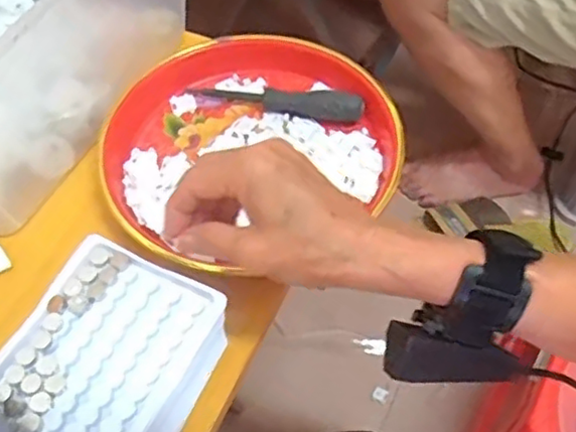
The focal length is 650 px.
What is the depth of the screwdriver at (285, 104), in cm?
51.4
